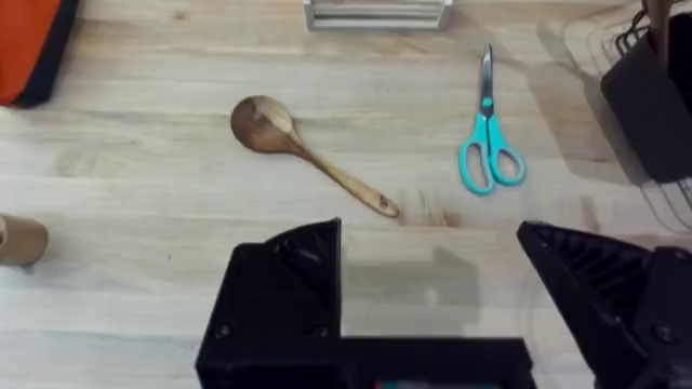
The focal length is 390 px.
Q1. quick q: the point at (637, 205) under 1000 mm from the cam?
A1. Yep.

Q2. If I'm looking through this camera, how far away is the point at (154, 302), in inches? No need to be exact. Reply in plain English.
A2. The camera is separated from the point at (154, 302) by 18 in.

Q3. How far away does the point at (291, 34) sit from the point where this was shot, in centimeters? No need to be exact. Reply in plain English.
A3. The estimated depth of the point at (291, 34) from the camera is 53 cm.

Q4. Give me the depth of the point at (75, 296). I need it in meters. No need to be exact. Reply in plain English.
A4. The camera is separated from the point at (75, 296) by 0.45 m.

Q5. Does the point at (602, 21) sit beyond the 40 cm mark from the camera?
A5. Yep.

